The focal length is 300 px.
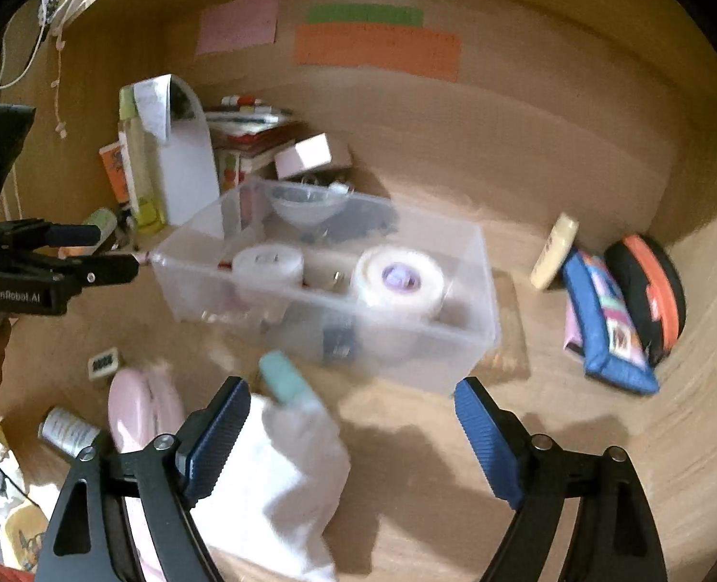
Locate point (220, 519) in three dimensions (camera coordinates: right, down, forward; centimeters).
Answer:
(-6.6, 10.9, 9.8)

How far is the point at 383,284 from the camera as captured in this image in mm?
200

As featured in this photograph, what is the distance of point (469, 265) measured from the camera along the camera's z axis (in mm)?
264

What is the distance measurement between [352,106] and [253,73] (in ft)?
0.516

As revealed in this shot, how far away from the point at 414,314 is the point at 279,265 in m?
0.122

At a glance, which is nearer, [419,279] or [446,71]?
[419,279]

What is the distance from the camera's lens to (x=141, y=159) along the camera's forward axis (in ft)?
0.910

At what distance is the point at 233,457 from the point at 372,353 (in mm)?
115

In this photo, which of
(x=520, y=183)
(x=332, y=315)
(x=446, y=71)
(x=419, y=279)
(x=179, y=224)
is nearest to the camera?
(x=332, y=315)

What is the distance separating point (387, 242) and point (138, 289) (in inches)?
11.01

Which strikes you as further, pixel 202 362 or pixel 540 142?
pixel 540 142

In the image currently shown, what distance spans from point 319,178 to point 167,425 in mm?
296

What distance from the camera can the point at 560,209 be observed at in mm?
302

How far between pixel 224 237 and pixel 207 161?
0.092 metres

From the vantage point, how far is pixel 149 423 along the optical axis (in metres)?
0.119

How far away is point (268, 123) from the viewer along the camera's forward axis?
0.280 meters

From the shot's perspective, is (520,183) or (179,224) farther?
(179,224)

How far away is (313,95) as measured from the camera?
31.9 centimetres

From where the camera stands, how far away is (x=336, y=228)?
1.044 feet

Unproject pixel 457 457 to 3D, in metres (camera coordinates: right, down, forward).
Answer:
(0.069, 0.114, 0.172)

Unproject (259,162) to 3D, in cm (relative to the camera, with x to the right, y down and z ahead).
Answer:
(-11.2, -14.8, 30.5)

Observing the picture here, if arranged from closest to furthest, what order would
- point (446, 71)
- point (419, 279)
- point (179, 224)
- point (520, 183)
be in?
1. point (419, 279)
2. point (446, 71)
3. point (520, 183)
4. point (179, 224)

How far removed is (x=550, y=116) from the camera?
0.792 ft
